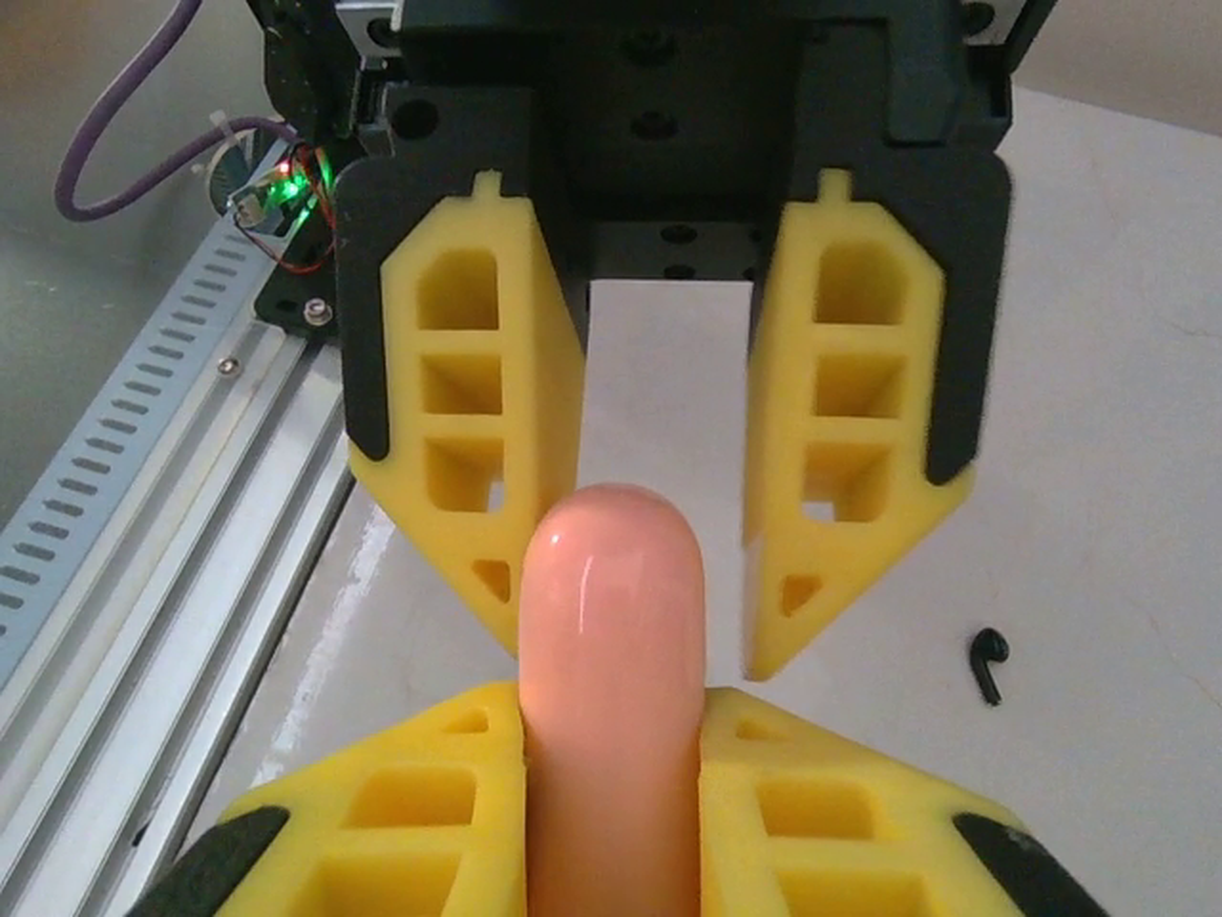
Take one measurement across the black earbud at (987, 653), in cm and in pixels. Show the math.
True size ≈ 3.0 cm
Edge pixels: (981, 696), (992, 628)
Size in pixels = √((992 − 981)² + (696 − 628)²) = 69 px
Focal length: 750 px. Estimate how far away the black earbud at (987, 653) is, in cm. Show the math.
Depth = focal length × true size ÷ size in pixels = 750 × 3.0 ÷ 69 = 32.6 cm
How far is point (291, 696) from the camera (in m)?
0.304
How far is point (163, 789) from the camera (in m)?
0.286
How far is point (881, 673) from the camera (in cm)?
32.4
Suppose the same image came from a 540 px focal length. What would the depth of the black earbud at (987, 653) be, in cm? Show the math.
Depth = focal length × true size ÷ size in pixels = 540 × 3.0 ÷ 69 = 23.5 cm
